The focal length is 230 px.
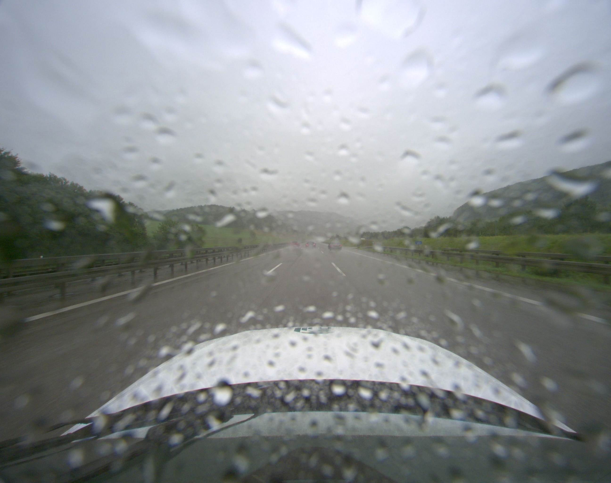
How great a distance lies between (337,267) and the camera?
1306cm

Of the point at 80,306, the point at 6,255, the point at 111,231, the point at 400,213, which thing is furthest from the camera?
the point at 111,231

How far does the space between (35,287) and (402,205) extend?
20.4 metres

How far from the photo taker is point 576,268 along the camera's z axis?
7444 mm

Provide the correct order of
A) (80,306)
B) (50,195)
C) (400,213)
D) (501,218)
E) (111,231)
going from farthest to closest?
(501,218), (111,231), (50,195), (400,213), (80,306)

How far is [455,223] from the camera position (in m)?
69.7

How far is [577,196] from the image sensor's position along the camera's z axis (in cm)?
4024

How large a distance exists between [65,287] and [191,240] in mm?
56219

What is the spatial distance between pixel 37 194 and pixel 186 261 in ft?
84.6

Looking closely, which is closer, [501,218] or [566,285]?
[566,285]

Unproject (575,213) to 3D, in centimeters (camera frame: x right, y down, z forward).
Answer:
(4608, -450, 3968)

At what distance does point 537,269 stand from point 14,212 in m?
40.7

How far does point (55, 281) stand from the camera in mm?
6296

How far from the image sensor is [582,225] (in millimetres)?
38820

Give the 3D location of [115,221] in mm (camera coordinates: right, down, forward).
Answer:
(-33836, -3231, 39772)

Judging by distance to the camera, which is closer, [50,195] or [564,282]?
[564,282]

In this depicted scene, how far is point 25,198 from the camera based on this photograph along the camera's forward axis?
22587mm

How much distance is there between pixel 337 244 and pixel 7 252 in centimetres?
3581

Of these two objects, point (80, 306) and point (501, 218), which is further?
point (501, 218)

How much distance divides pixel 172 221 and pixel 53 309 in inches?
2081

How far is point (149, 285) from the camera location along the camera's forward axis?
8.21m

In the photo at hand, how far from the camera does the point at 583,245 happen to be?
399 inches

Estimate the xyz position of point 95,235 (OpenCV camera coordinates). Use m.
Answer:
(-31.18, -0.71, 33.23)
